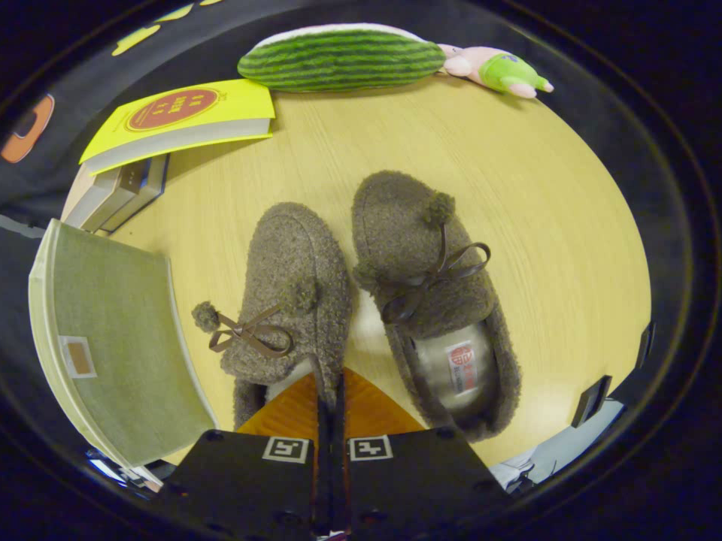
- farther target (the spot at pixel (444,300), the spot at pixel (147,267)): The spot at pixel (147,267)
- depth of the spot at pixel (332,189): 0.24 m
- lens-to-spot at pixel (270,321) distance: 0.14 m
